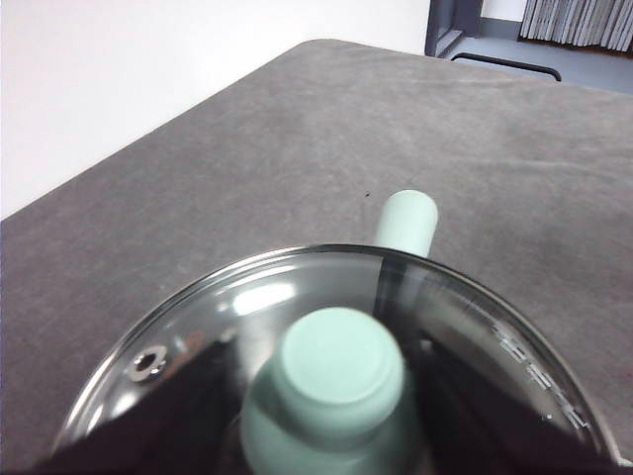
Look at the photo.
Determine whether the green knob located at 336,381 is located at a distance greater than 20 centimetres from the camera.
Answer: Nope.
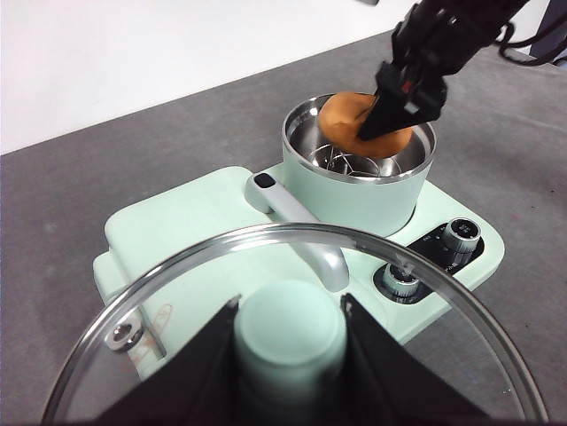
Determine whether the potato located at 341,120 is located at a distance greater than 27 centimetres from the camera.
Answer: Yep.
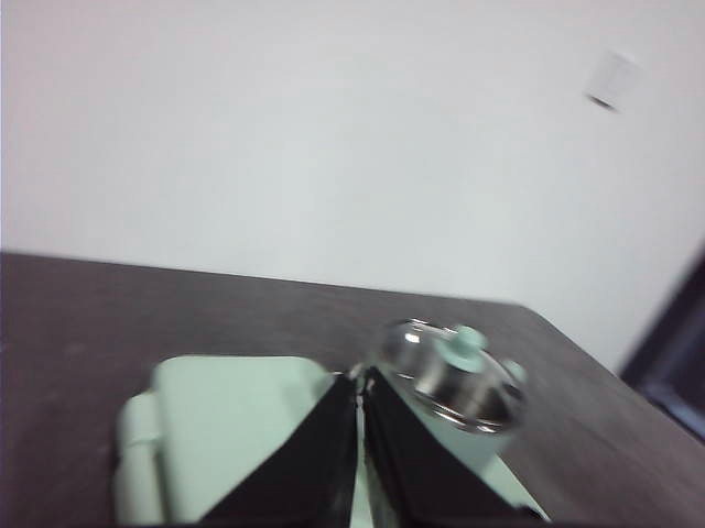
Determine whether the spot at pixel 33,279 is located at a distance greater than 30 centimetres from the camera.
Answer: Yep.
